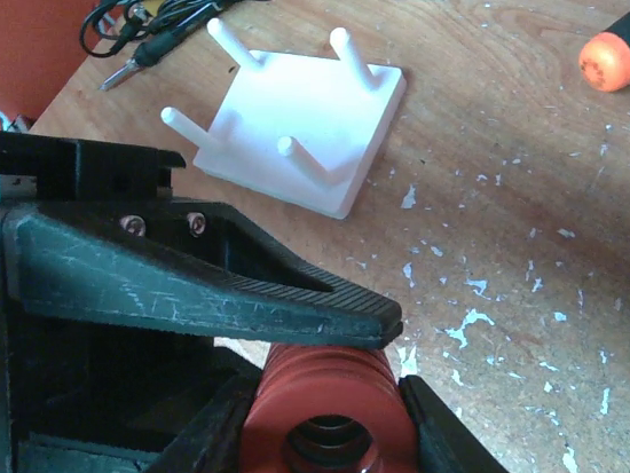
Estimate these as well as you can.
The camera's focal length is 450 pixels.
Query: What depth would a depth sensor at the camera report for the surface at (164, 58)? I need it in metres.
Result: 0.498 meters
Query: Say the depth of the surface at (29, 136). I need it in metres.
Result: 0.108 meters
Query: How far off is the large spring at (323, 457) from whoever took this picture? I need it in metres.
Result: 0.082 meters
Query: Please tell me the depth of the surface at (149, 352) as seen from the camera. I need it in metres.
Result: 0.137 meters
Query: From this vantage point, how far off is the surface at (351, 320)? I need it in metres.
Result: 0.083 meters
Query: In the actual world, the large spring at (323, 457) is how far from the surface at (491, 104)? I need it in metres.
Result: 0.284 meters
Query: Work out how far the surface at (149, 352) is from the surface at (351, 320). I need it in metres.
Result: 0.082 meters
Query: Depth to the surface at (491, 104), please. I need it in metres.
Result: 0.303 meters
